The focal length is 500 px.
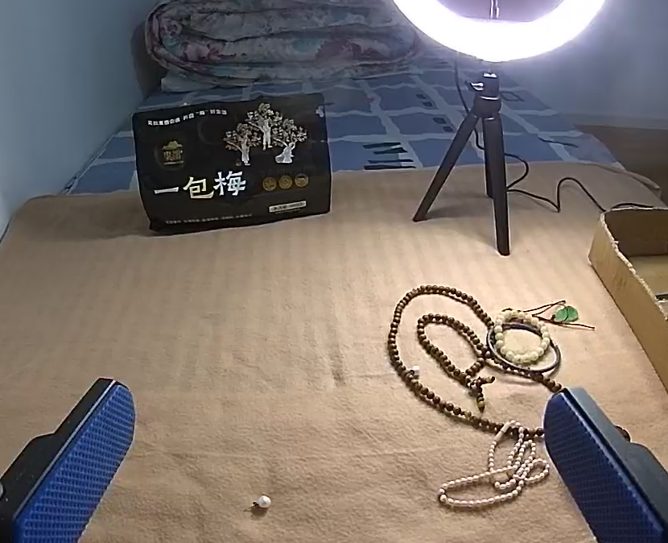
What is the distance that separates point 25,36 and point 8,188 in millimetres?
253

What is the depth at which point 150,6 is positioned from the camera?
1217 millimetres

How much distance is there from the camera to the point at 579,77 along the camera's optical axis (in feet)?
5.672

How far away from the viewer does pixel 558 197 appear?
649 mm

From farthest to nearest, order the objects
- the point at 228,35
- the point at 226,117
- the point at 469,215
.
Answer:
1. the point at 228,35
2. the point at 469,215
3. the point at 226,117

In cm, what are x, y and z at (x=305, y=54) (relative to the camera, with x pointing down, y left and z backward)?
(-54.9, 7.3, -117.3)

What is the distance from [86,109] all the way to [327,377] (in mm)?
790

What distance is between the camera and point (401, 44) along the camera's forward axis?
3.874 ft

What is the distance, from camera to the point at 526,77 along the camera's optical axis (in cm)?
173.6

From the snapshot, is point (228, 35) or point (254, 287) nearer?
point (254, 287)

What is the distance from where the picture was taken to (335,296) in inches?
19.47

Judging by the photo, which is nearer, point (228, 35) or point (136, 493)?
point (136, 493)

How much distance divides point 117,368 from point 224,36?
972 millimetres

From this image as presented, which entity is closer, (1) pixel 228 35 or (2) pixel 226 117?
(2) pixel 226 117

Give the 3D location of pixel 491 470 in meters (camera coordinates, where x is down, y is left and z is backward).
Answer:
(0.144, -0.112, -0.323)

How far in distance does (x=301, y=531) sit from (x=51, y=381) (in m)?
0.268

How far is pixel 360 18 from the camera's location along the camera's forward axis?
1122mm

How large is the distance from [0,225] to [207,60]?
73.9 cm

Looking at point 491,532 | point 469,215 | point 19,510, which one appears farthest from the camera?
point 469,215

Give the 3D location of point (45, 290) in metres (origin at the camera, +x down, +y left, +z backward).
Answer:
(0.026, 0.334, -0.507)

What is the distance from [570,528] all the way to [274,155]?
497mm

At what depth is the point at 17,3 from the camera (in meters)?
0.573

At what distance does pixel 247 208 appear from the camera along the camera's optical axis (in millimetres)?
599
